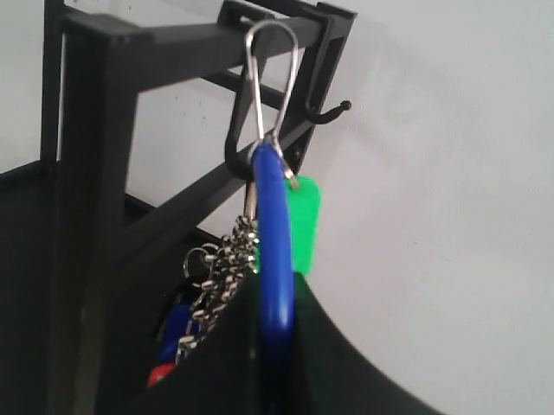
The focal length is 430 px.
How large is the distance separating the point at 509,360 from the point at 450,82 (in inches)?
8.81

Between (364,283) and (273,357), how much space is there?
0.287 metres

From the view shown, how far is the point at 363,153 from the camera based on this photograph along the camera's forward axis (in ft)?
1.039

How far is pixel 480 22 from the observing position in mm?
258

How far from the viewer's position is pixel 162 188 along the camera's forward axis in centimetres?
39.9

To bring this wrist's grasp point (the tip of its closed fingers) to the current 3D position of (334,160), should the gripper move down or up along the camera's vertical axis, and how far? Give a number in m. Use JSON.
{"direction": "up", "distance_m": 0.055}

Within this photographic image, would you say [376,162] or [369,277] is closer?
[376,162]

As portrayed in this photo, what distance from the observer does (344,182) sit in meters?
0.332

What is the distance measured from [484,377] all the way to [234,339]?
348mm

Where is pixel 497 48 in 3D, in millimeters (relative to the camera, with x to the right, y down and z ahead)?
(134, -85, 260)

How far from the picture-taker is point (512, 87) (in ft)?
0.869

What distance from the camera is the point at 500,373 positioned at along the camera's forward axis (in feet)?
1.132

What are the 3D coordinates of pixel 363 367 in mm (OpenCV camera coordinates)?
(15, 30, 73)

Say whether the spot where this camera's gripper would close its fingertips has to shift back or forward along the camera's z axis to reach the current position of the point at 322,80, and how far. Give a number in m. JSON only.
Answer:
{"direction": "forward", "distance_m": 0.127}

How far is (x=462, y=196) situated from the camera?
30.1 centimetres

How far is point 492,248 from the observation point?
307 millimetres

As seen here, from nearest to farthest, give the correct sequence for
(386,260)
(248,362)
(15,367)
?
1. (248,362)
2. (15,367)
3. (386,260)

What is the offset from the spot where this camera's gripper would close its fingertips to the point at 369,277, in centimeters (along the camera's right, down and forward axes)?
(7.9, 4.1, 23.7)

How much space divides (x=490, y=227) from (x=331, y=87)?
150mm

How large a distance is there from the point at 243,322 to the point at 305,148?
19.4 cm

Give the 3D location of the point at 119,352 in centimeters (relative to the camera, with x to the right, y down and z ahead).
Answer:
(-9.6, 10.1, 26.6)

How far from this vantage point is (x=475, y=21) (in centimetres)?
25.9

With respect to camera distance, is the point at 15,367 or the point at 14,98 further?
the point at 14,98

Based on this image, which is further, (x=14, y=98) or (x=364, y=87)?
(x=14, y=98)

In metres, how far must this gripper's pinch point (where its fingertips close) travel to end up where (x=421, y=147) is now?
0.215

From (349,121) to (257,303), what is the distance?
0.776 feet

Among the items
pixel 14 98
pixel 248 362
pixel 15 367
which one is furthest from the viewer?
pixel 14 98
